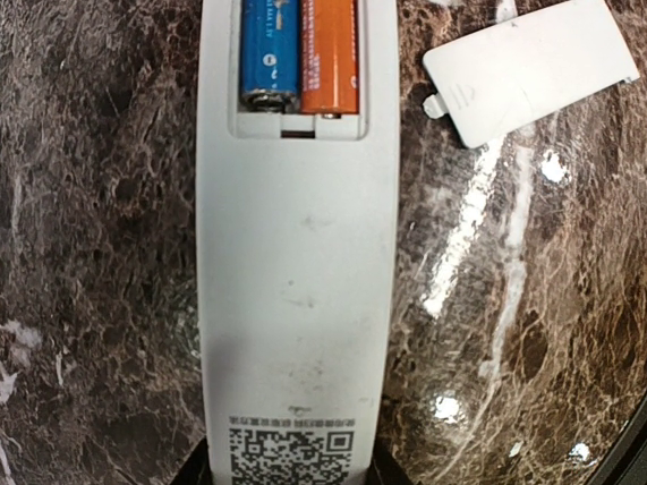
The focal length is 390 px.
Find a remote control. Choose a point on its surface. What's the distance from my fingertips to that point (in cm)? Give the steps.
Where the fingertips would meet: pixel (289, 454), depth ≈ 9.2 cm
Remote control: pixel (296, 281), depth ≈ 6.7 cm
Forward = object depth − fingertip depth = 6.7 − 9.2 = -2.5 cm
Right of the fingertips ≈ 0.0 cm
Down from the fingertips ≈ -4.8 cm
Straight-line distance = √(forward² + right² + down²) = √((-2.5)² + 0.0² + (-4.8)²) = 5.4 cm
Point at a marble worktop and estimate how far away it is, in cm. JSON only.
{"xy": [64, 258], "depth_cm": 9.7}
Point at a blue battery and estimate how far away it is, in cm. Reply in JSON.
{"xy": [271, 37], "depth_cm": 6.1}
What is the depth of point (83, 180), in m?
0.092
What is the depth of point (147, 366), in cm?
9.8
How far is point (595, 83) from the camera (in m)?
0.069
